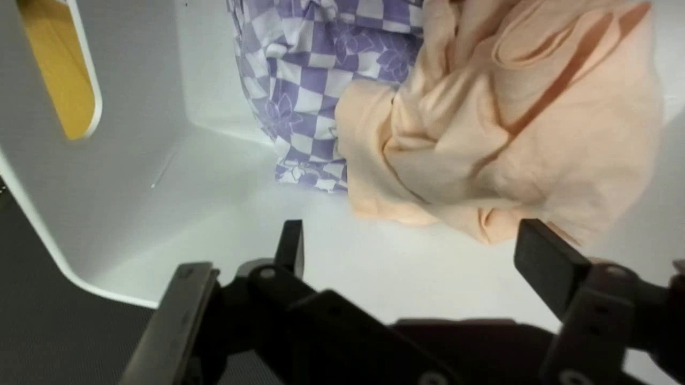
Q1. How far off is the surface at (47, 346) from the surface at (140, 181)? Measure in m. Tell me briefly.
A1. The surface at (140, 181) and the surface at (47, 346) are 0.189m apart.

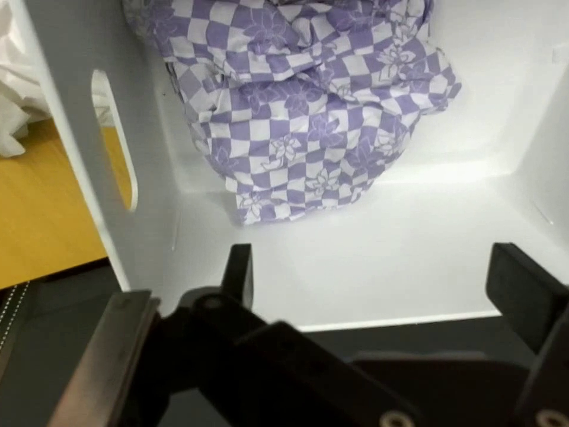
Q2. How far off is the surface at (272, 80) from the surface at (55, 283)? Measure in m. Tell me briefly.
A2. The surface at (55, 283) and the surface at (272, 80) are 0.413m apart.

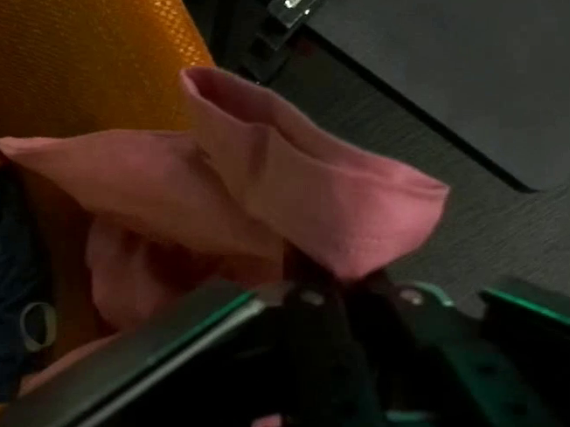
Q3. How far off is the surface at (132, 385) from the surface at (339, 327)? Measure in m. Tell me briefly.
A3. The surface at (339, 327) and the surface at (132, 385) are 0.037m apart.

